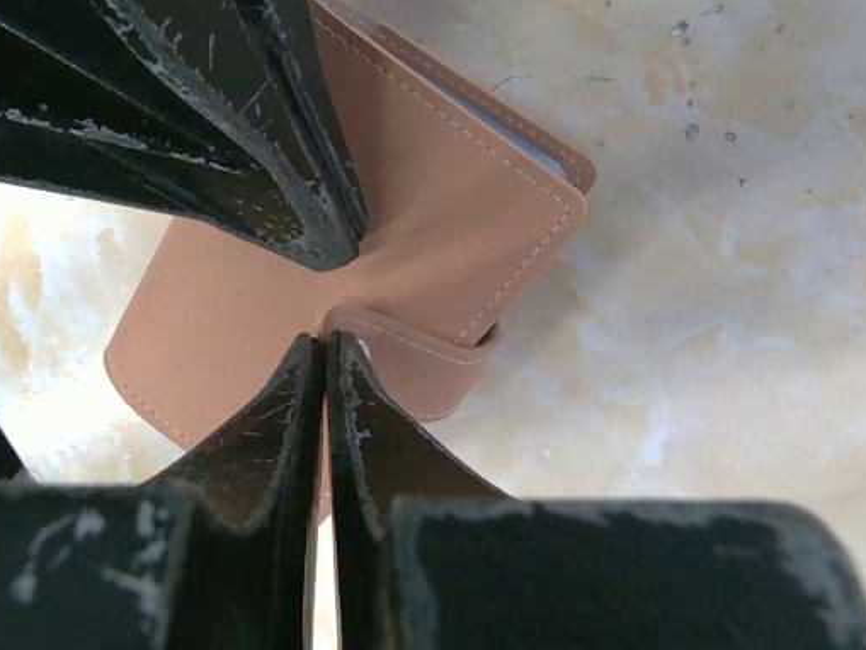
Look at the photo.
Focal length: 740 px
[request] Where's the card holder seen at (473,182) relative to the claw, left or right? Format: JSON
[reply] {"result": "right"}
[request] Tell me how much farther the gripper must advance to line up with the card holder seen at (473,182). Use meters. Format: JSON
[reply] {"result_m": 0.019}
